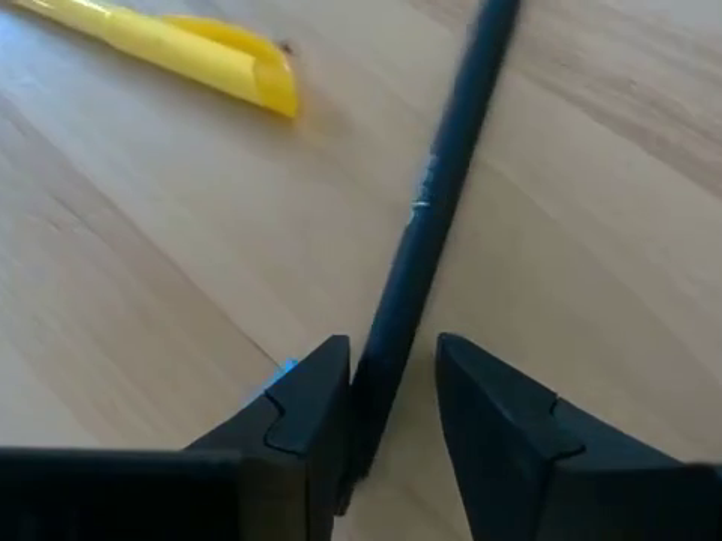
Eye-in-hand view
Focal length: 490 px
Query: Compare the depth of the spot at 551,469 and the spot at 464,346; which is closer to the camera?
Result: The spot at 551,469.
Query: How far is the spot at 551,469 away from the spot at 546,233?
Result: Approx. 65 millimeters.
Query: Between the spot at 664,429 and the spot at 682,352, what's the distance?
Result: Approx. 16 millimeters.
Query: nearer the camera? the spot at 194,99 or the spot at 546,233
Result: The spot at 546,233.
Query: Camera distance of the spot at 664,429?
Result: Approx. 99 millimeters.
